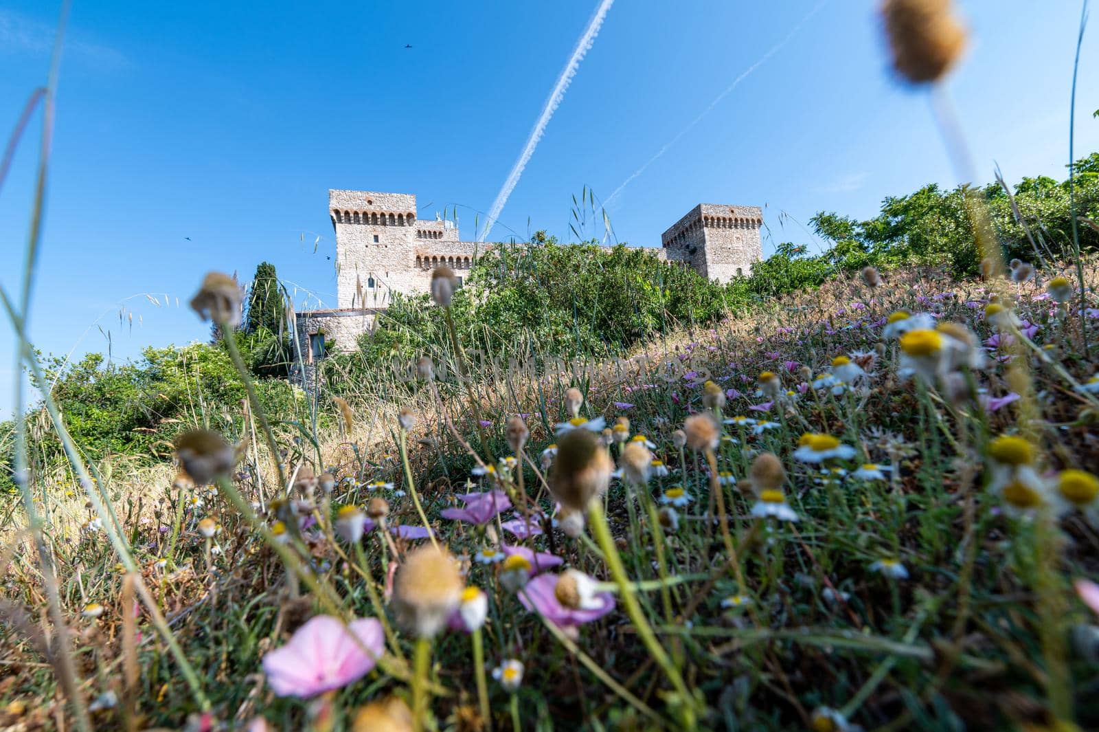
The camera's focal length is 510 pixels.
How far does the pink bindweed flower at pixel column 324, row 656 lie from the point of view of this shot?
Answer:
The image puts the pink bindweed flower at pixel column 324, row 656 at a depth of 12.5cm.
